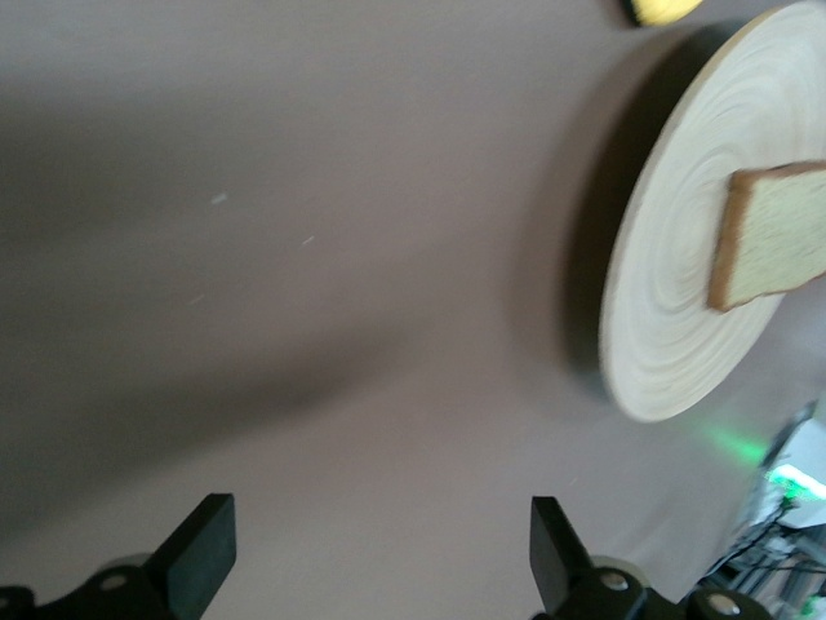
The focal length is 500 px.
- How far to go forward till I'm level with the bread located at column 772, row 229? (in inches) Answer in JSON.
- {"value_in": 9.4}
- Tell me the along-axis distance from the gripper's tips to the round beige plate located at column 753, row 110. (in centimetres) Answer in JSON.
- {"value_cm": 18.3}
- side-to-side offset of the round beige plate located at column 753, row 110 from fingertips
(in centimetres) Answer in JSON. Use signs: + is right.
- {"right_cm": 23.4}
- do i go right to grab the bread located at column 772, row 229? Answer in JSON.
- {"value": true}
